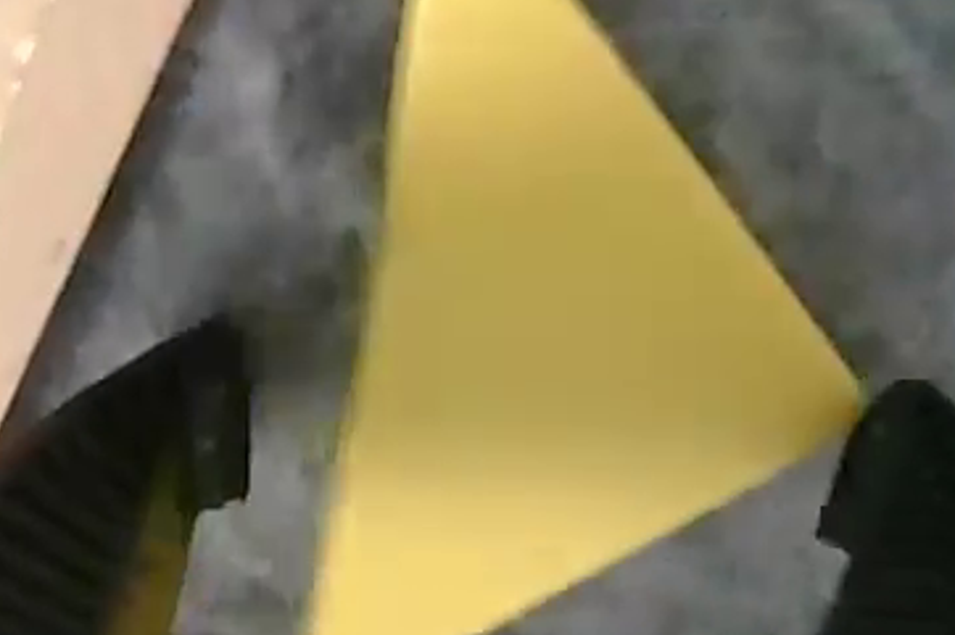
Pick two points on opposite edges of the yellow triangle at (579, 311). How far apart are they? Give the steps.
Actual size: about 4.2 cm
Edge pixels: (369, 277), (838, 353)
Size in the image = sqrt((838 - 369)^2 + (353 - 277)^2) = 475 px
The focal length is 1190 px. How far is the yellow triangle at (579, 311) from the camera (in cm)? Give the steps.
Distance from the camera = focal length * actual size / size in the image = 1190 * 4.2 / 475 = 10.5 cm
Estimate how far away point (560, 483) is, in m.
0.108
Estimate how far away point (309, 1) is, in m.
0.100
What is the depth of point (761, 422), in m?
0.107
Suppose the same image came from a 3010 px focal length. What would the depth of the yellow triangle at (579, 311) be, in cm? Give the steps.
Distance from the camera = focal length * actual size / size in the image = 3010 * 4.2 / 475 = 26.6 cm
